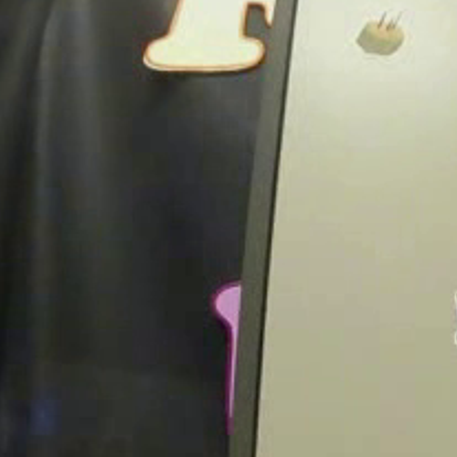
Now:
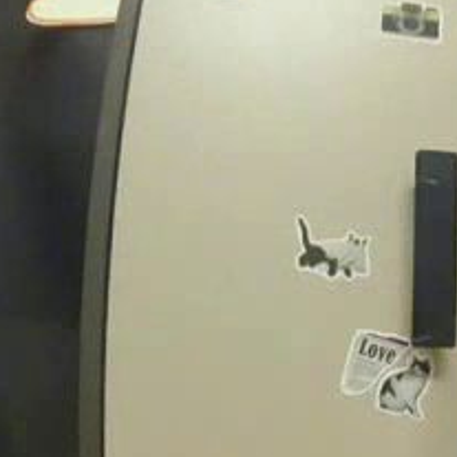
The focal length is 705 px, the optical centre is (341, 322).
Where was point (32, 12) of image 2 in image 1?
[149, 56]
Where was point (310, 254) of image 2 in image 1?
out of view
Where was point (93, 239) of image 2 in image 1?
[246, 308]
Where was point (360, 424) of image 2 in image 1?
out of view
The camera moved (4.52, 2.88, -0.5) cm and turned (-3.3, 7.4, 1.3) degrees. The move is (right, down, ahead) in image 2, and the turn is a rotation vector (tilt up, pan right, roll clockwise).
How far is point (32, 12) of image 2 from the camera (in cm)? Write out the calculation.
Same point in image 1: (149, 56)
Lens distortion: too large to triangulate
Depth: about 85.7 cm
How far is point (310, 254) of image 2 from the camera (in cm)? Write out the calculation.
Same point in image 1: out of view, so can't triangulate
Depth: about 47.0 cm
